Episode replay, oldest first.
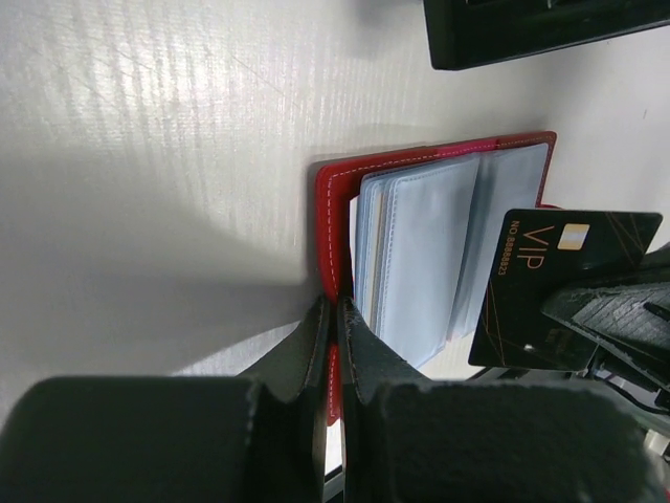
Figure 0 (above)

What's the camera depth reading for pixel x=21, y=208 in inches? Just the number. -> 3.3
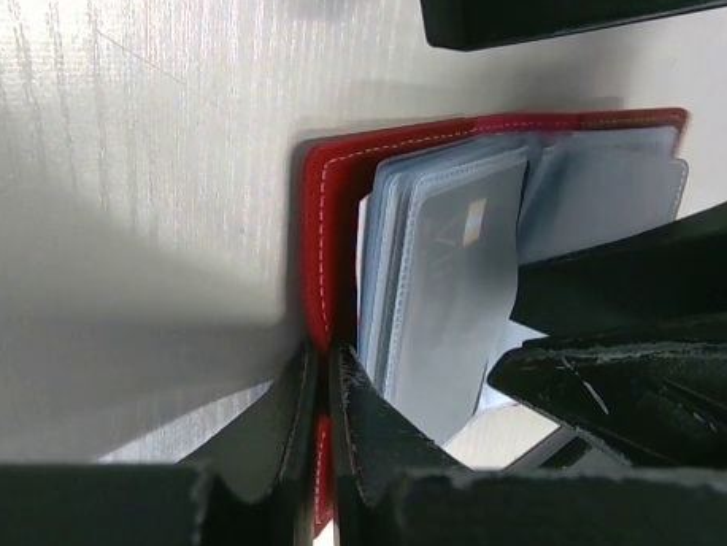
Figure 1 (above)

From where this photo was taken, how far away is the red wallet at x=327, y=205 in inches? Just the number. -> 4.9
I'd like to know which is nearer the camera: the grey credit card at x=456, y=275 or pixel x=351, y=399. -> pixel x=351, y=399
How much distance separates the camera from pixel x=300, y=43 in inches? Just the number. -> 4.2
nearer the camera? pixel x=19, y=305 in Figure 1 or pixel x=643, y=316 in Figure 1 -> pixel x=19, y=305 in Figure 1
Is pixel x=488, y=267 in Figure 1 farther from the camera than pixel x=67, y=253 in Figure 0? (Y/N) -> Y
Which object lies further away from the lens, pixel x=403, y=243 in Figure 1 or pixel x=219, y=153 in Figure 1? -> pixel x=403, y=243 in Figure 1
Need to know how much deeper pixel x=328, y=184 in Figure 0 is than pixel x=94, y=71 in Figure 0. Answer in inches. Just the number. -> 1.7
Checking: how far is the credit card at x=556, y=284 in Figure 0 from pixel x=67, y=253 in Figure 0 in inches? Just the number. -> 6.8
